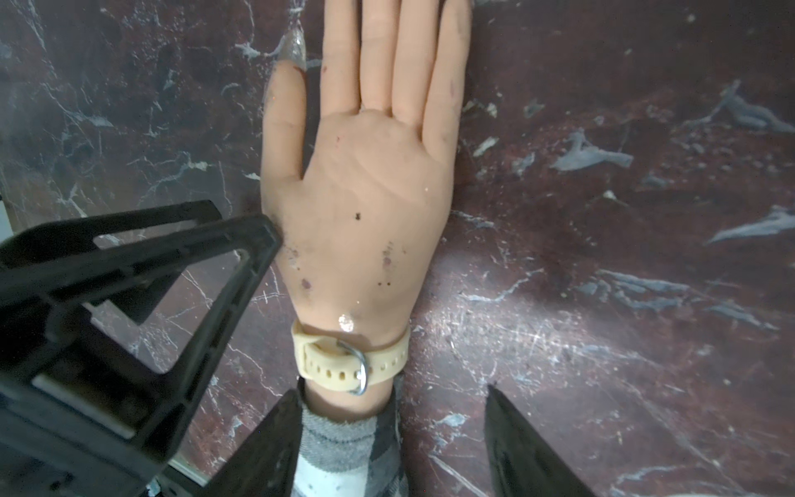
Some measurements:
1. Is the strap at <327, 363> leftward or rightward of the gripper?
To center on the strap at <327, 363>, the arm must translate left.
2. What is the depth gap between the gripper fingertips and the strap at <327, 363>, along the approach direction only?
To be level with the strap at <327, 363>, the gripper must still advance 2.0 cm.
